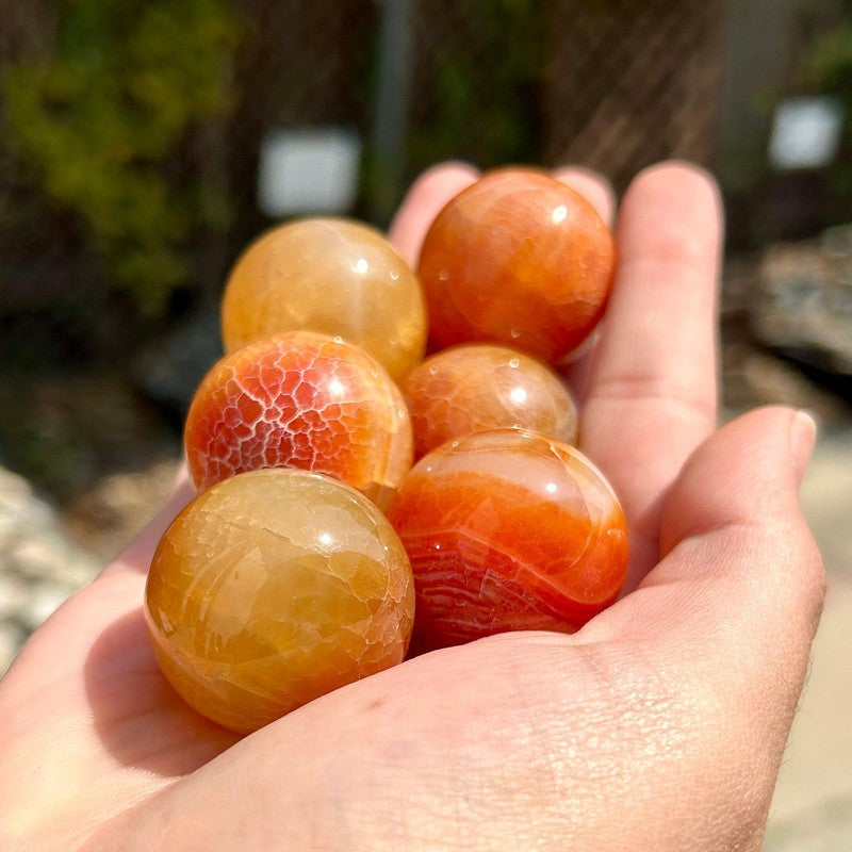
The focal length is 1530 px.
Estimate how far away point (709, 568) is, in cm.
17.8
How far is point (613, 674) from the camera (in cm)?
16.5
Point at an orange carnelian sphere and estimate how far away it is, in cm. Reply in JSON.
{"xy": [277, 595], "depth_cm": 17.0}
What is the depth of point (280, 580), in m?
0.170
